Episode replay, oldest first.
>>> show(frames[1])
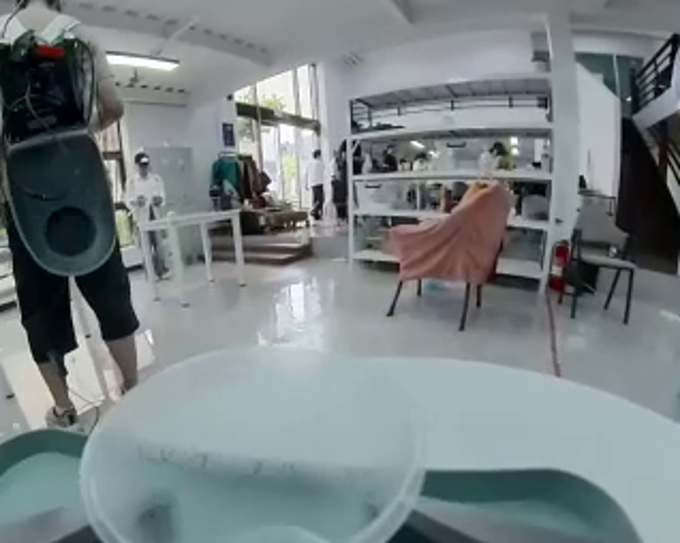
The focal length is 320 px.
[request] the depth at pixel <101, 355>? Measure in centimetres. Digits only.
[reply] 171
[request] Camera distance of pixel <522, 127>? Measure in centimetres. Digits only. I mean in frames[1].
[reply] 277
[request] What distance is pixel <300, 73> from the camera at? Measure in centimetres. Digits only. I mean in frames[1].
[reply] 614
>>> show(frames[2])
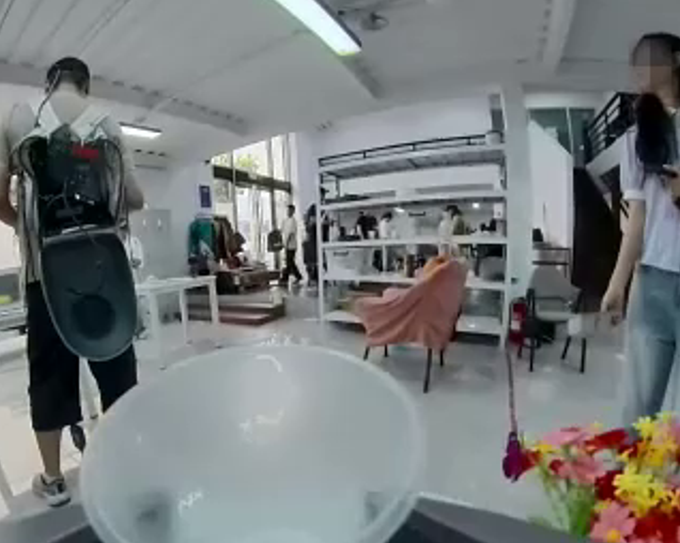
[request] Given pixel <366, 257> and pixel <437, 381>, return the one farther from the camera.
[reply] pixel <366, 257>
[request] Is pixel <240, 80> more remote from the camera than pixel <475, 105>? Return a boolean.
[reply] false
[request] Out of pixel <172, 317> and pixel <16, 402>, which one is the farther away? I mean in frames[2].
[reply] pixel <172, 317>
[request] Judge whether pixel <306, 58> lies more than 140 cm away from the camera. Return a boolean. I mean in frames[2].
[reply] true
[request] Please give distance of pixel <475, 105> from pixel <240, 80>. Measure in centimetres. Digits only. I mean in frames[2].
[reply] 650
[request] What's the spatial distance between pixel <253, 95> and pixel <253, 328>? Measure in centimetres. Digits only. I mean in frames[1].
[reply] 523
